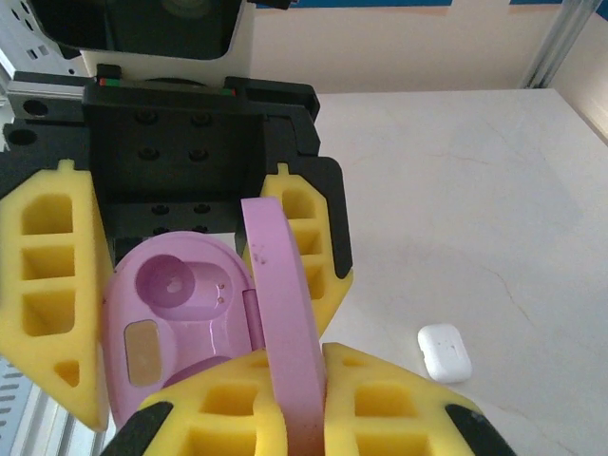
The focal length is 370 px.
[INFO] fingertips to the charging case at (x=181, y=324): 3.4 centimetres
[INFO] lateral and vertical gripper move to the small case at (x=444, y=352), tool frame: right by 14.0 centimetres; down by 20.9 centimetres
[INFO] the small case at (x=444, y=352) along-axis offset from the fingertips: 21.2 centimetres
